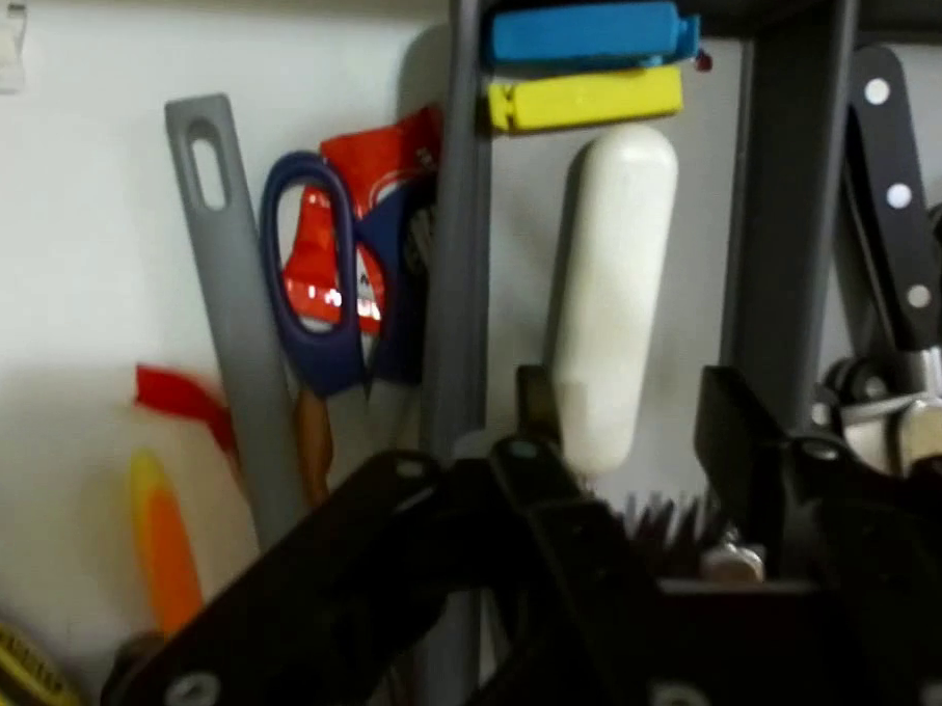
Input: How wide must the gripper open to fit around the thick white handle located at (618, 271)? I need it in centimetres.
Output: 2.9
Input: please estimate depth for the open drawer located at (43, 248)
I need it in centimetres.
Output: 24.8
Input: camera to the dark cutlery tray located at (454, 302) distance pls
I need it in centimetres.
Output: 21.6
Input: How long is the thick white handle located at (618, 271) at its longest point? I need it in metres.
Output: 0.113
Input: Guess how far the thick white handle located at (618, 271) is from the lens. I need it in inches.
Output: 9.4
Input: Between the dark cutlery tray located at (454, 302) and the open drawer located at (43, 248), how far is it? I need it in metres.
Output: 0.140
